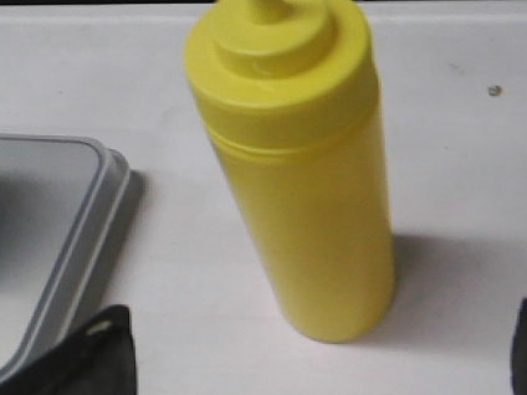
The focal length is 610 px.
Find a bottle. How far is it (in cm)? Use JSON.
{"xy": [280, 65], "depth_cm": 17.6}
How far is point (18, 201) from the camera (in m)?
0.332
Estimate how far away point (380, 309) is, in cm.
30.0
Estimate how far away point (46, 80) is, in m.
0.448
